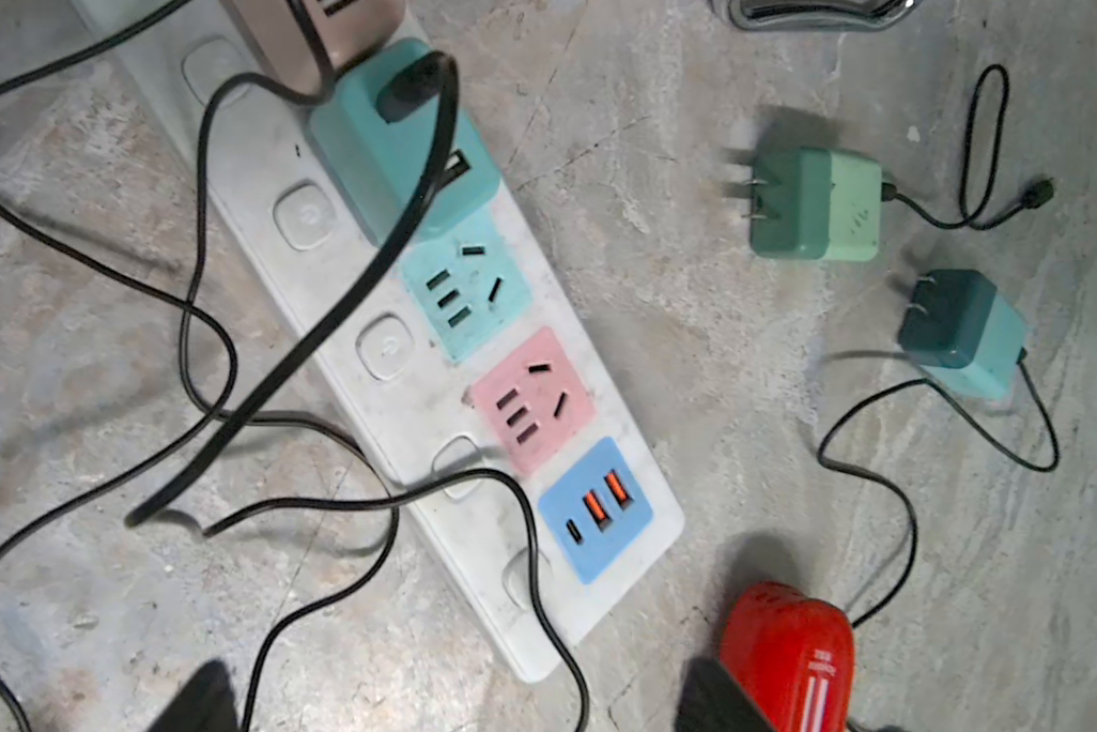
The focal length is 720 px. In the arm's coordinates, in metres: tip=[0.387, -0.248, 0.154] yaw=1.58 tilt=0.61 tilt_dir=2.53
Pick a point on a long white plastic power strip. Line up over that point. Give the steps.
Long white plastic power strip: at (387, 345)
Spot straight below the gripper: (286, 454)
Error right in the image ≈ 0.024 m
Error up in the image ≈ 0.034 m
Image right, in the arm's axes = (cos(yaw), sin(yaw)) = (cos(1.58), sin(1.58)) = (-0.009, 1.000)
Image up, in the arm's axes = (-sin(yaw), cos(yaw)) = (-1.000, -0.009)
Move = error right × image right + error up × image up = 0.024 × (-0.009, 1.000) + 0.034 × (-1.000, -0.009) = (-0.034, 0.024) m
Target = tip + move = (0.387, -0.248) + (-0.034, 0.024) = (0.353, -0.224) m
Length of the move = √((-0.034)² + 0.024²) = 0.042 m
Lined up before moving (within 0.02 m)? 0.042 ≥ 0.02, so no
